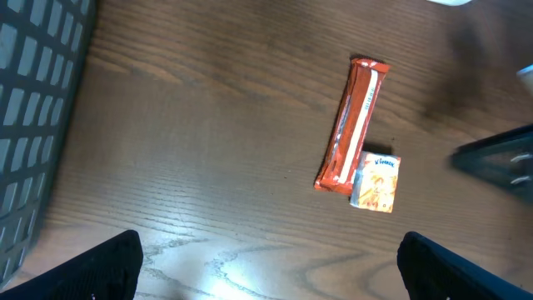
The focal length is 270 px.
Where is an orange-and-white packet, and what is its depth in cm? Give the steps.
Location: (369, 70)
Endpoints: (332, 190), (372, 59)
Size in pixels = sqrt((372 - 332)**2 + (190 - 59)**2) = 137 px
Physical size ~ 17.9 cm
Distance from the camera = focal length * physical size / size in pixels = 270 * 17.9 / 137 = 35.3 cm
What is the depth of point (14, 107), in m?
0.197
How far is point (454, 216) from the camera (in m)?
0.408
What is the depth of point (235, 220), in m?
0.343
